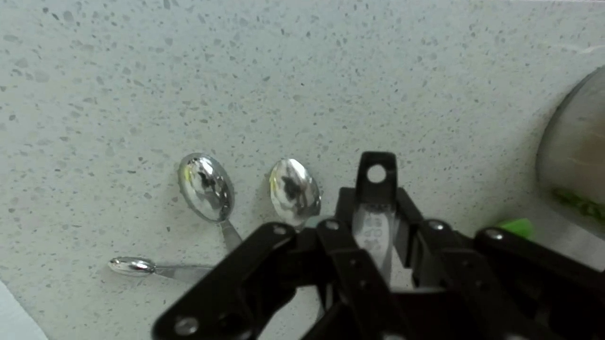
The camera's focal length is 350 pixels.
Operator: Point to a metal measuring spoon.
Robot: (373, 231)
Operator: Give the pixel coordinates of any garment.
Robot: not found
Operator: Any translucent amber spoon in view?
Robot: no
